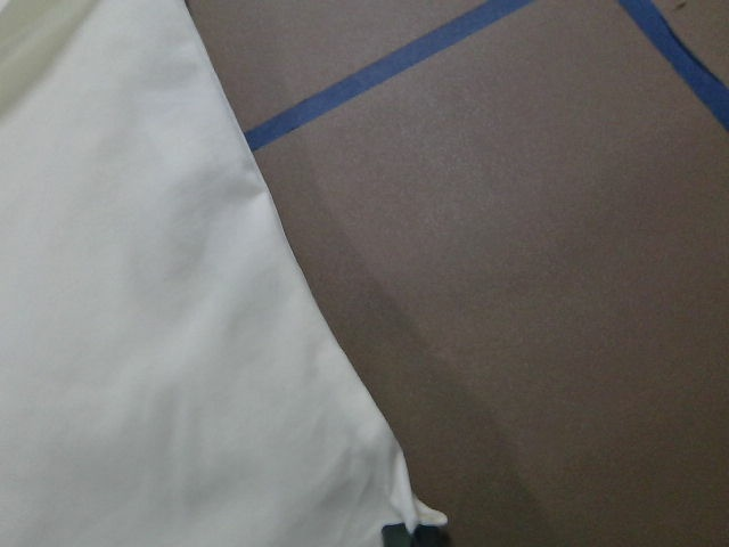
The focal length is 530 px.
1. How much further from the lens than pixel (510, 434) is pixel (132, 33)?
A: 0.104 m
B: 0.060 m
B
2. Give me the depth of pixel (603, 468).
A: 0.336 m
B: 0.036 m
C: 0.160 m
D: 0.076 m
C
3. What's the distance to pixel (518, 136) from the camera position?
A: 0.079 m
B: 0.306 m
C: 0.195 m
D: 0.124 m
C
4. distance camera pixel (229, 229)
A: 0.196 m
B: 0.090 m
A
5. the depth at pixel (465, 146)?
A: 0.112 m
B: 0.198 m
C: 0.063 m
D: 0.035 m
B
6. Tell me the distance from the viewpoint to pixel (455, 331).
A: 0.180 m
B: 0.082 m
A
7. Kindly provide the distance between pixel (518, 136) and pixel (132, 33).
A: 0.316 m
B: 0.049 m
C: 0.170 m
D: 0.091 m
C
8. what's the real distance pixel (455, 331) to pixel (510, 434)
A: 0.037 m
B: 0.075 m
C: 0.019 m
D: 0.009 m
A
